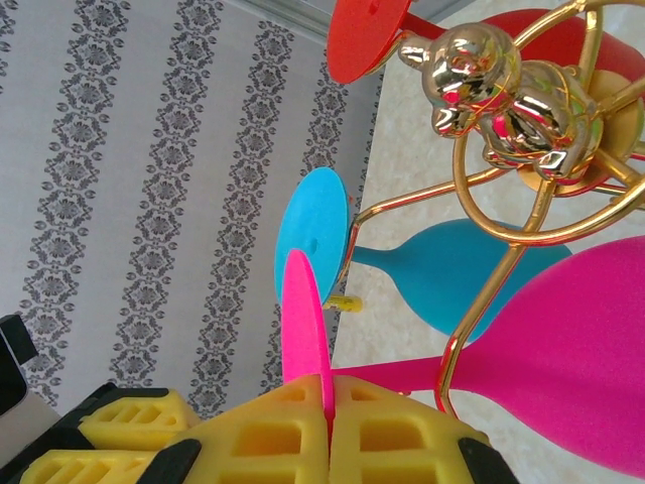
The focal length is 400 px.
> Is point (474, 360) further back in the scene than point (387, 224)? (Y/N)
N.
> What distance separates point (344, 201) from the camera, in mm? A rough figure will do. Write numbers in words.
One hundred sixty-eight millimetres.
> Could you tell me how far apart point (474, 360) and point (387, 224) really are, in mm? A rough figure will do. Write numbers in words.
Five hundred fifty-four millimetres.
> What is the Euclidean distance between point (344, 201) and point (573, 189), in mm? A rough figure will do. Write numbers in words.
Eighty-six millimetres.
> distance camera point (235, 232)
(Unit: mm) A rough figure will do. Write numbers in words.
Seven hundred twenty-three millimetres.
> Estimate the camera's range to point (573, 189). (Unit: mm) A rough figure will do. Write numbers in words.
One hundred six millimetres.
> How far is point (179, 194) from me, looking through this camera, in mm? A rough figure will do. Write numbers in words.
Six hundred seventy-four millimetres.
> Estimate the camera's range to point (65, 318). (Unit: mm) A rough figure will do. Write numbers in words.
Six hundred fourteen millimetres.
